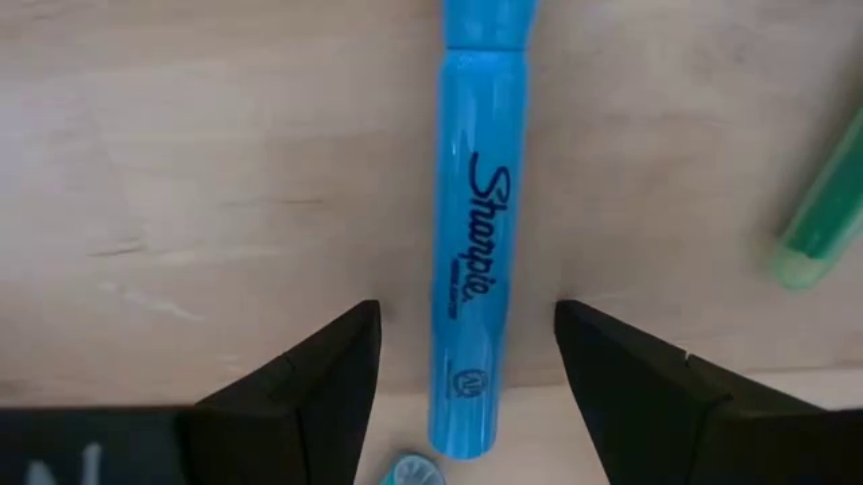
If you extend the line from the green marker seen at (823, 229) through the blue marker seen at (483, 69) beyond the blue marker seen at (483, 69), does it keep heading right or left horizontally?
=> Left
A bar sliding in from the left side of the image would reach which one last, the green marker seen at (823, 229) or the blue marker seen at (483, 69)?
=> The green marker
If objects were handed over in order from the top of the image to the bottom, which of the blue marker seen at (483, 69) or the green marker seen at (823, 229) would be handed over first?
=> The blue marker
